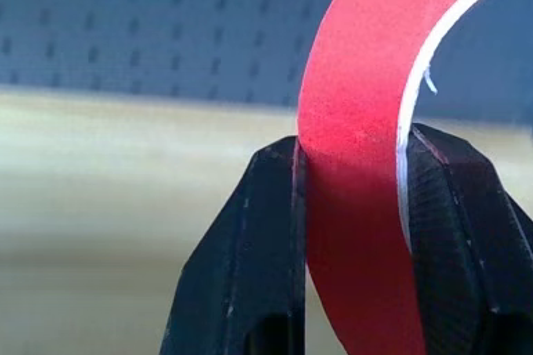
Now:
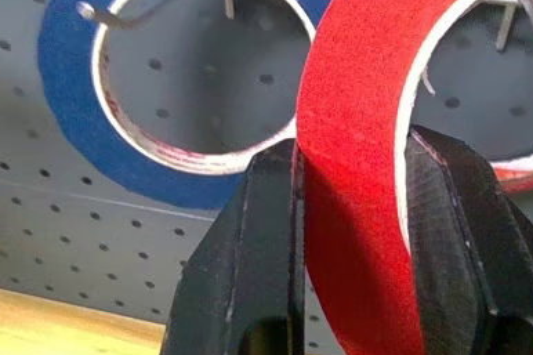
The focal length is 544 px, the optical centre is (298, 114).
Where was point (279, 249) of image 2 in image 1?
on the gripper
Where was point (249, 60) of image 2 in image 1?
out of view
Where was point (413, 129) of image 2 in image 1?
on the gripper
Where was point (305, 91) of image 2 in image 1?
moved
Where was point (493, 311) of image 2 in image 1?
on the gripper
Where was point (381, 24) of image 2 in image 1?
moved
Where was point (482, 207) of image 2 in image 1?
on the gripper
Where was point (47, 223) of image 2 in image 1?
out of view
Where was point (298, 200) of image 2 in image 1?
on the gripper
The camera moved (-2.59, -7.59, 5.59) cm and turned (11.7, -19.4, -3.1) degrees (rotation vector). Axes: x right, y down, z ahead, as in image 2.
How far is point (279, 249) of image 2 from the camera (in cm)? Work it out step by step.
Match in image 1: it moves with the camera, so can't triangulate
Depth ≈ 6.6 cm
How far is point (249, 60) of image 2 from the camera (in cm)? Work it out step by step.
Match in image 1: out of view, so can't triangulate
Depth ≈ 21.9 cm
